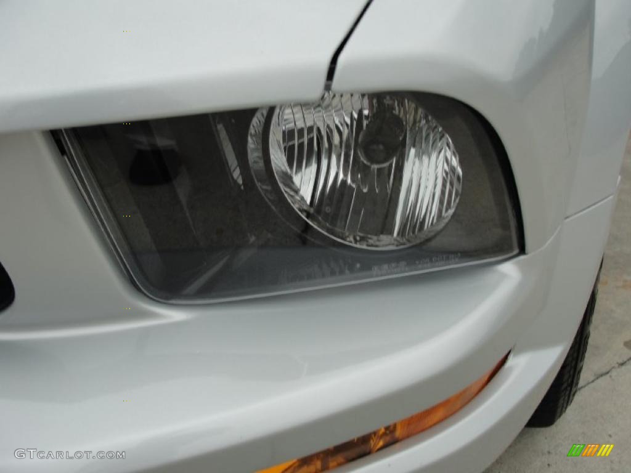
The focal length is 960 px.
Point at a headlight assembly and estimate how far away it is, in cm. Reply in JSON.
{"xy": [297, 193], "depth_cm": 86.6}
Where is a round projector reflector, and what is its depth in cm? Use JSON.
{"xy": [365, 167], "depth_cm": 85.2}
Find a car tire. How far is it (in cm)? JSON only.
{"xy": [567, 374], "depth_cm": 124.8}
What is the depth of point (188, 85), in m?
0.738
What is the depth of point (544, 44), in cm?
81.6
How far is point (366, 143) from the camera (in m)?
0.840
